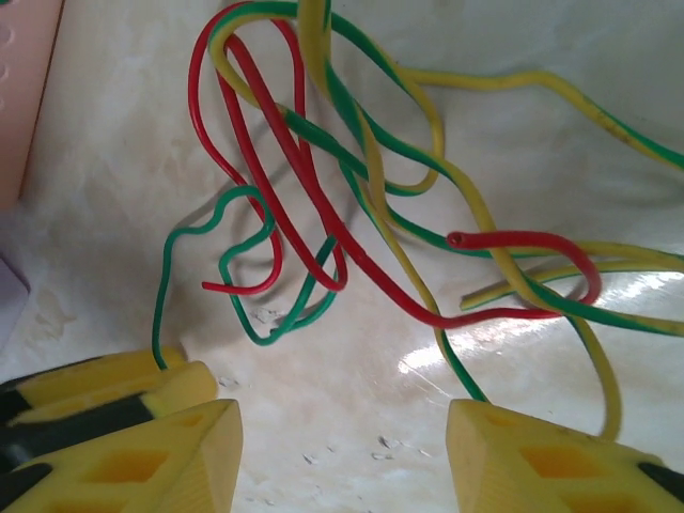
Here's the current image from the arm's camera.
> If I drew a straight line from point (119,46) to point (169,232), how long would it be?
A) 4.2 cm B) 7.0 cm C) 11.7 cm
B
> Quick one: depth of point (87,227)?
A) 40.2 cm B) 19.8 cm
B
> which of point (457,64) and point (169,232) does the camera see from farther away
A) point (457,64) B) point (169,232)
B
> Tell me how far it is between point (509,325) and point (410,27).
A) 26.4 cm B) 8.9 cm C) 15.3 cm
B
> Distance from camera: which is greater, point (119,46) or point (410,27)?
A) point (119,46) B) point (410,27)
A
